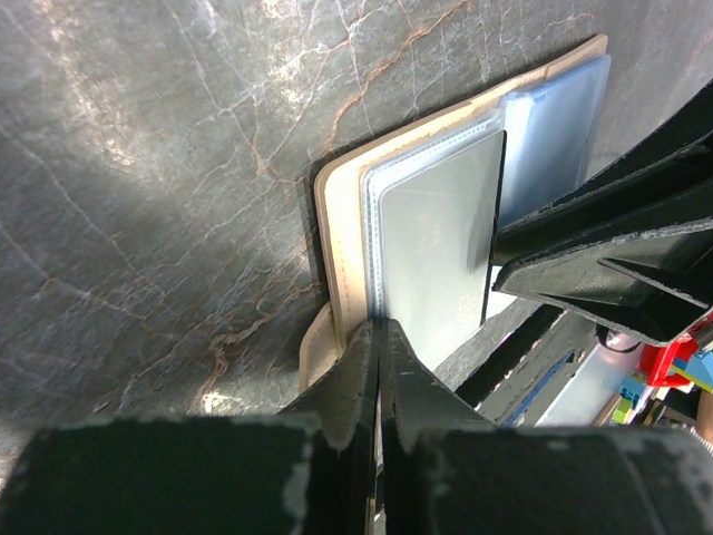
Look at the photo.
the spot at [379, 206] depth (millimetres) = 125
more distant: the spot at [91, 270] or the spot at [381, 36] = spot at [381, 36]
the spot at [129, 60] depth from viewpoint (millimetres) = 77
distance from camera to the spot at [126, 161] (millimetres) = 83
